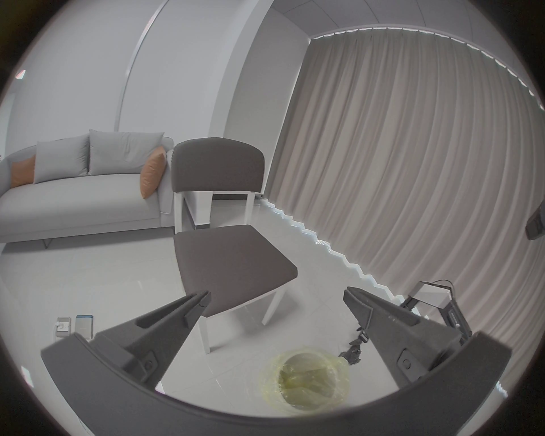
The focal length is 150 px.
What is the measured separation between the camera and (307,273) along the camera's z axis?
3.846 feet

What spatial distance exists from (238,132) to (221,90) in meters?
0.939

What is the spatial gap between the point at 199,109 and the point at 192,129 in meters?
0.221

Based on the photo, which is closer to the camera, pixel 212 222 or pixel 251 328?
pixel 251 328

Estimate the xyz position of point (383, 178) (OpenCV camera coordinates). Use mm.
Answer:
(1066, -395, 1196)

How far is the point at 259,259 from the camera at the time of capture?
522 mm

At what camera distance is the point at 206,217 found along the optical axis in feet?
4.002

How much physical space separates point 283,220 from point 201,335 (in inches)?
68.01

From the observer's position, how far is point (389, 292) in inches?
44.17

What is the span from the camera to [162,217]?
91.7 cm

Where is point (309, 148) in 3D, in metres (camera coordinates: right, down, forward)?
(0.452, -0.881, 1.703)

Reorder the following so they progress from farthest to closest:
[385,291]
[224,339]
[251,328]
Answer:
[385,291] > [251,328] > [224,339]

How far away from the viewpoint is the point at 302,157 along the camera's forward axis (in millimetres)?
1831

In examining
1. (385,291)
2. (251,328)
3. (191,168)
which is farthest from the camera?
(385,291)

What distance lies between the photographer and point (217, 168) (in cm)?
51.7

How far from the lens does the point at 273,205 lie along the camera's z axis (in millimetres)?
2335

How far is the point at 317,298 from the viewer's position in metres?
0.951

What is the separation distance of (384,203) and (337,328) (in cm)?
111.3

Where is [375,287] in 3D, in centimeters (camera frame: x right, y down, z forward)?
(100.6, 67.7, 118.2)

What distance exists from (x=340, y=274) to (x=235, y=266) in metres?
1.171

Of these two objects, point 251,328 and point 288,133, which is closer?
point 251,328

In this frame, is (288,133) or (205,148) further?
(288,133)

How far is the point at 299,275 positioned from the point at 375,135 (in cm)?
150.8
